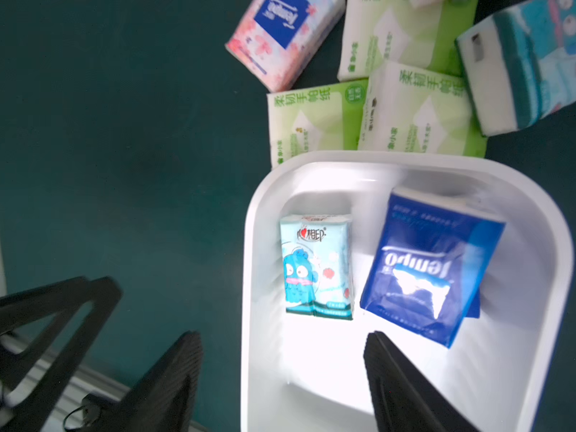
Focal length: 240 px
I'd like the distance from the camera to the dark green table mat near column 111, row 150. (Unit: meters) 0.256 meters
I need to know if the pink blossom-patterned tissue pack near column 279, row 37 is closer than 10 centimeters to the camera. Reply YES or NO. NO
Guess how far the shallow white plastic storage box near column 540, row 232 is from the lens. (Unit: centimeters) 12.4 centimeters
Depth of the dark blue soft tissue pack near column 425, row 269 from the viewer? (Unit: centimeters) 14.2 centimeters
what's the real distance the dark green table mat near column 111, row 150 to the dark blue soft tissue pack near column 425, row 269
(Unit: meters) 0.312 meters
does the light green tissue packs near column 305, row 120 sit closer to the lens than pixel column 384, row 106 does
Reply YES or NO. NO
